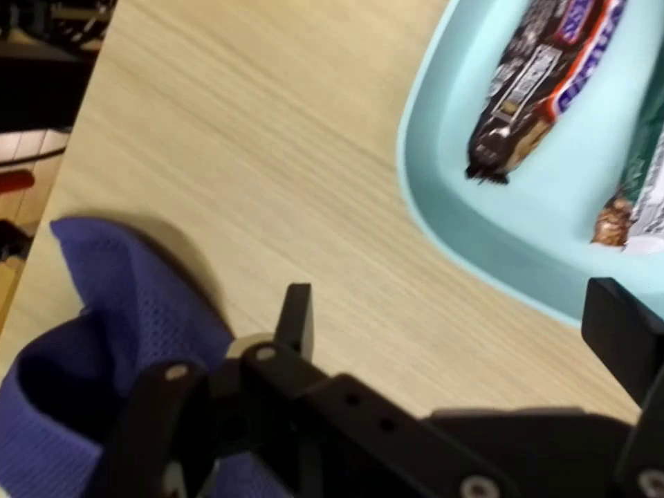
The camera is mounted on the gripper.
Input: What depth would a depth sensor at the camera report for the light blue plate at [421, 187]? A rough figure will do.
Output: Estimated at 263 millimetres.
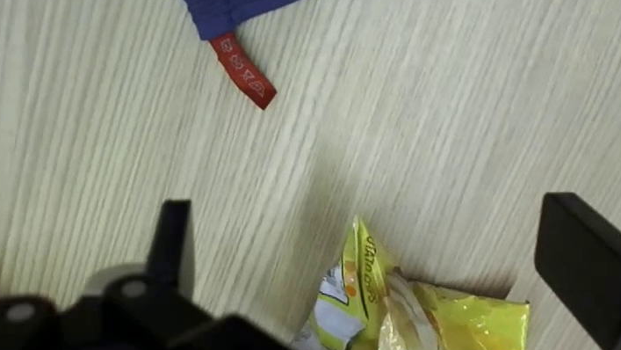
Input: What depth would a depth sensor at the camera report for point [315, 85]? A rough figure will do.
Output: Estimated at 312 millimetres.
